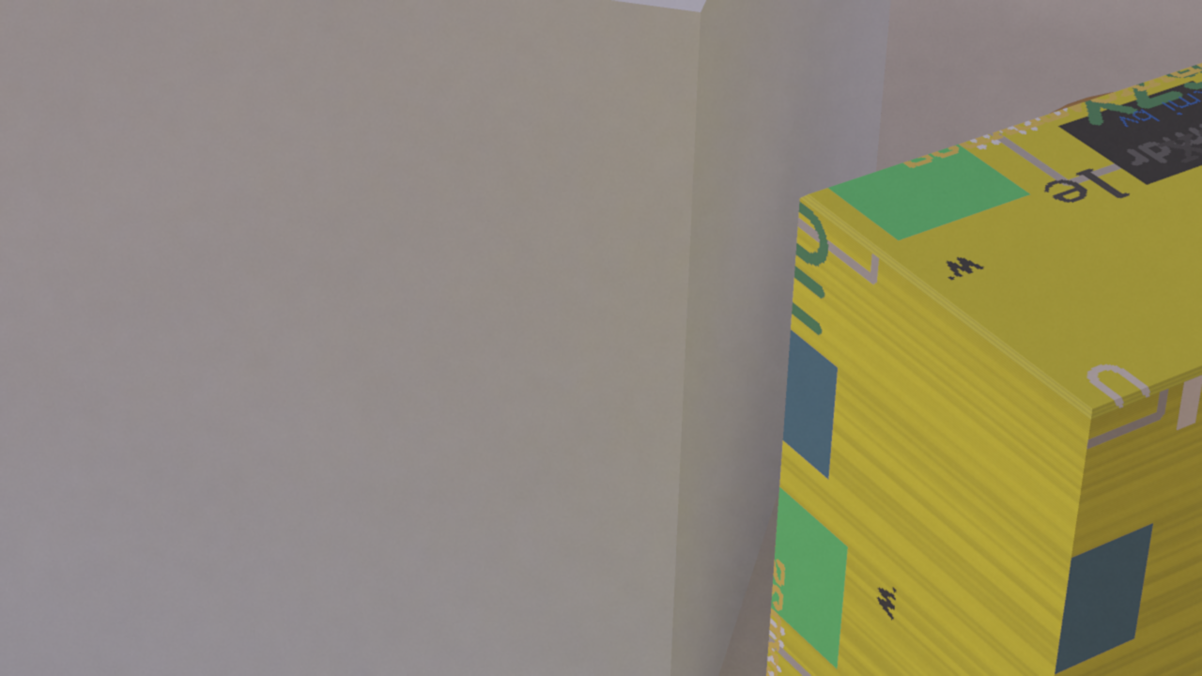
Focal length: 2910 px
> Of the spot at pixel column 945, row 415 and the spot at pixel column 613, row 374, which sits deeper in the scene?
spot at pixel column 613, row 374
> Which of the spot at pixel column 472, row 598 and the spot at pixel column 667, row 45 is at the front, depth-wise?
spot at pixel column 667, row 45
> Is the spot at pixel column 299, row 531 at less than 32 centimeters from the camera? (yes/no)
No
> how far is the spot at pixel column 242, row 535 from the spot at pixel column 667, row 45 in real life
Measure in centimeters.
16.9
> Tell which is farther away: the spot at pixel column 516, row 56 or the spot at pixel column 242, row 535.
spot at pixel column 242, row 535
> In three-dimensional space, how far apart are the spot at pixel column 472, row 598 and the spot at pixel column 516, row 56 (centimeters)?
14.0
